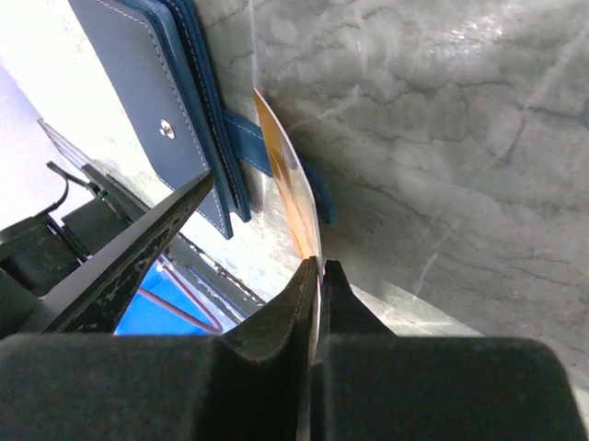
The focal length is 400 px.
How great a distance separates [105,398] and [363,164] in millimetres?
91

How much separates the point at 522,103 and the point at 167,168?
6.72 inches

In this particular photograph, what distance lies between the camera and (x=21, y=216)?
0.741 m

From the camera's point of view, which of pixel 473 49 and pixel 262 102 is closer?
pixel 473 49

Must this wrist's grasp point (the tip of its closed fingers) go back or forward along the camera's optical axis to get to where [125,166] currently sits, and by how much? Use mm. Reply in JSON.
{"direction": "forward", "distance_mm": 239}

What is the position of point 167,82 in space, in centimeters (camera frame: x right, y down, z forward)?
(-4.2, -4.7, 13.9)

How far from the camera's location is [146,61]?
5.58 inches

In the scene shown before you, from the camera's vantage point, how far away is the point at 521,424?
2.7cm

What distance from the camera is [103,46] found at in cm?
16.6

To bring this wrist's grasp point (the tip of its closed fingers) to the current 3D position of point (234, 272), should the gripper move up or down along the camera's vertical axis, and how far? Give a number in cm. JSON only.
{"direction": "down", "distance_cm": 2.3}

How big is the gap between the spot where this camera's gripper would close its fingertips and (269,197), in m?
0.045

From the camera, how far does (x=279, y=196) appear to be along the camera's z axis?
0.551 ft

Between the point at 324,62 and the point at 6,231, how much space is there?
1.549ft

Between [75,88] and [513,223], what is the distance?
1.168 feet

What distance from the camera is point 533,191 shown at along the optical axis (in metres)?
0.074

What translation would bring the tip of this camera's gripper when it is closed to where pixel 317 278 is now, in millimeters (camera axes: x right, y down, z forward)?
(-3, 0, -24)

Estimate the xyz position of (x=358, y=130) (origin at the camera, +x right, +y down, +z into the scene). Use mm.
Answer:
(17, -24, 104)

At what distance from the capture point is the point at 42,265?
44.9 centimetres

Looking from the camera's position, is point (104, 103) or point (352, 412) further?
point (104, 103)

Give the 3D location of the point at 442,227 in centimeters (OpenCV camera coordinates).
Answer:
(3.9, 0.2, 10.2)

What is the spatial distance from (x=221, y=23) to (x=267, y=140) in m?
0.037

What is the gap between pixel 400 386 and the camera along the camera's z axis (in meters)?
0.030

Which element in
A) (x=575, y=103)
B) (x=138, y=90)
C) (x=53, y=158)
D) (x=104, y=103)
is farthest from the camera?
(x=53, y=158)

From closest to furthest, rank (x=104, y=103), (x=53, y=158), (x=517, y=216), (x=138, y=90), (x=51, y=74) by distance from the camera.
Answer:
(x=517, y=216)
(x=138, y=90)
(x=104, y=103)
(x=51, y=74)
(x=53, y=158)

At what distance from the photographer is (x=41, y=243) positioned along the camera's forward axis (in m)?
0.457

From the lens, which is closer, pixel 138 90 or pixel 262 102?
pixel 262 102

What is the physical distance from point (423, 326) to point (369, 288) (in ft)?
0.084
